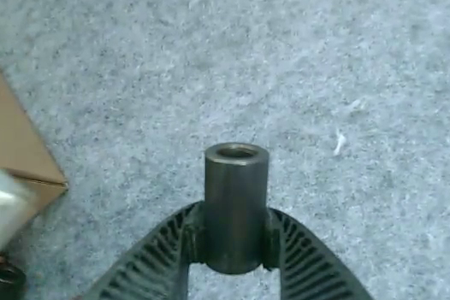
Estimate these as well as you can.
the black sleeve est. width: 1.8 centimeters.
the black sleeve end-to-end length: 3.9 centimeters.
the black sleeve z-depth: 10.7 centimeters.
